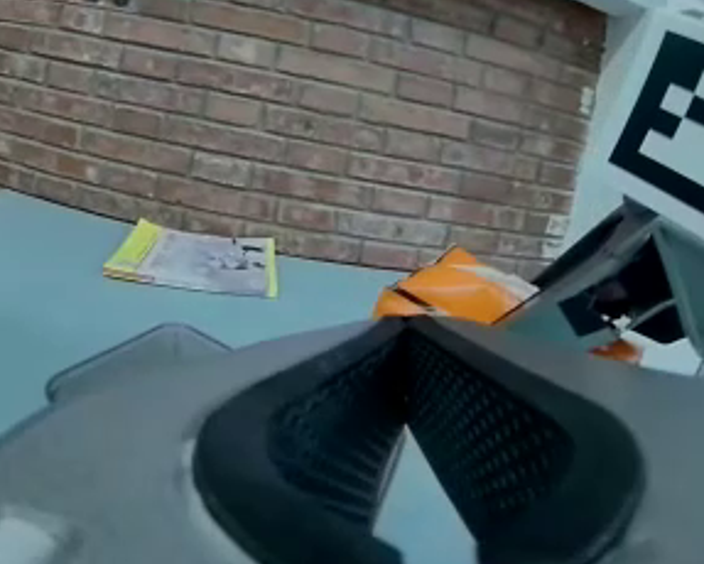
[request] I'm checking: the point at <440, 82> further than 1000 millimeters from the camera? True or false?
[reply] False.
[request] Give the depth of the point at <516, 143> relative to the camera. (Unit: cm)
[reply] 70.7 centimeters.
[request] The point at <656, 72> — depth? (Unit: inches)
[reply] 3.2 inches.
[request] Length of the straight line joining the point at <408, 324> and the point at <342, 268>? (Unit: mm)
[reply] 654 millimeters.
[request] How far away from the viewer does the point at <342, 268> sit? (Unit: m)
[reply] 0.763 meters.
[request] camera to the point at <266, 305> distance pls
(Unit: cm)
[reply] 58.3 centimeters.
